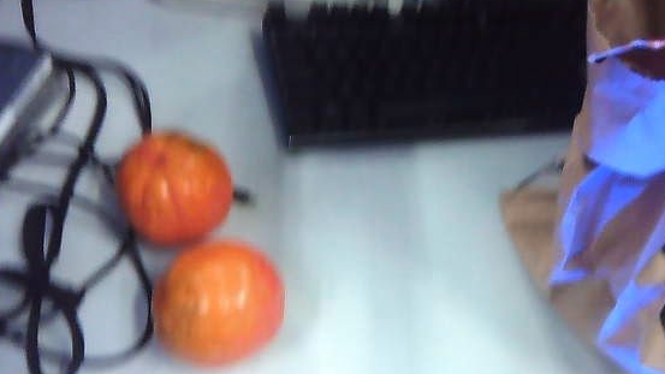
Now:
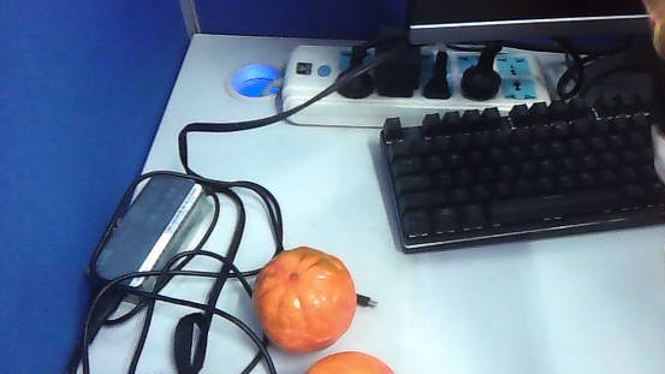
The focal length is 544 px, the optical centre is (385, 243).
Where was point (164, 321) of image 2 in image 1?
[10, 211]
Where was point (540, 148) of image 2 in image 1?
[428, 49]
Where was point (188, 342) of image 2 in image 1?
[39, 233]
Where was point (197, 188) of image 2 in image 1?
[47, 61]
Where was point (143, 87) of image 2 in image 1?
out of view
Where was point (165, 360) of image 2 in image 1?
[13, 252]
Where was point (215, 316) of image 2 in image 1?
[72, 207]
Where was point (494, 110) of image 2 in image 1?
[384, 5]
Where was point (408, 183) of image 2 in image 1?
[292, 76]
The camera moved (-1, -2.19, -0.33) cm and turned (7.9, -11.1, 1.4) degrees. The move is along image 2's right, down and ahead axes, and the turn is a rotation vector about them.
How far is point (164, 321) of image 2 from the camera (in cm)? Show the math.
In image 1: (10, 211)
Lens distortion: small
Corrected for the turn = (10, 211) rotated by (-7.9, 11.1, -1.4) degrees = (148, 293)
Shift in y = 293 - 321 = -28 px
Pixels from centre = 293 - 243 = 50 px
Depth = (focal length · move down - pixels from centre · move ahead) / shift = (544 · (-2.19) - 50 · (-0.33)) / (-28) = (-1191.36 - (-16.5)) / (-28) = -1174.86 / (-28) = 42.0 cm
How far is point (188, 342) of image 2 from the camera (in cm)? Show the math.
In image 1: (39, 233)
Lens distortion: small
Corrected for the turn = (39, 233) rotated by (-7.9, 11.1, -1.4) degrees = (171, 312)
Shift in y = 312 - 342 = -30 px
Pixels from centre = 312 - 243 = 69 px
Depth = (focal length · move down - pixels from centre · move ahead) / shift = (544 · (-2.19) - 69 · (-0.33)) / (-30) = (-1191.36 - (-22.77)) / (-30) = -1168.59 / (-30) = 39.0 cm
